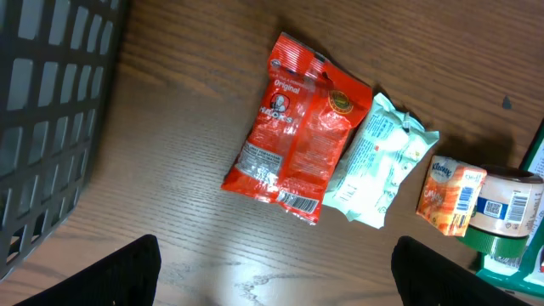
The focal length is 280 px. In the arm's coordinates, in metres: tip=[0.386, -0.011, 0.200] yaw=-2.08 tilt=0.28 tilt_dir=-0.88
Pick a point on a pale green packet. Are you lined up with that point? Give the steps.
Pale green packet: pixel (389, 147)
Where the gripper would land: (253, 152)
Error right in the picture ≈ 0.140 m
Error up in the picture ≈ 0.004 m
Picture right, in the arm's axes = (cos(yaw), sin(yaw)) = (cos(-2.08), sin(-2.08)) = (-0.487, -0.873)
Picture up, in the arm's axes = (-sin(yaw), cos(yaw)) = (0.873, -0.487)
Move = error right × picture right + error up × picture up = 0.140 × (-0.487, -0.873) + 0.004 × (0.873, -0.487) = (-0.065, -0.124) m
Target = tip + move = (0.386, -0.011) + (-0.065, -0.124) = (0.321, -0.135) m
Distance to move = √((-0.065)² + (-0.124)²) = 0.140 m
Lined up (within 0.02 m)? 0.140 ≥ 0.02, so no
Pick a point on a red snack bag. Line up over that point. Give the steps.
Red snack bag: pixel (316, 103)
Where the gripper would land: (253, 152)
Error right in the picture ≈ 0.059 m
Error up in the picture ≈ 0.048 m
Picture right, in the arm's axes = (cos(yaw), sin(yaw)) = (cos(-2.08), sin(-2.08)) = (-0.487, -0.873)
Picture up, in the arm's axes = (-sin(yaw), cos(yaw)) = (0.873, -0.487)
Move = error right × picture right + error up × picture up = 0.059 × (-0.487, -0.873) + 0.048 × (0.873, -0.487) = (0.013, -0.075) m
Target = tip + move = (0.386, -0.011) + (0.013, -0.075) = (0.399, -0.086) m
Distance to move = √(0.013² + (-0.075)²) = 0.076 m
Lined up before the move (within 0.02 m)? 0.076 ≥ 0.02, so no
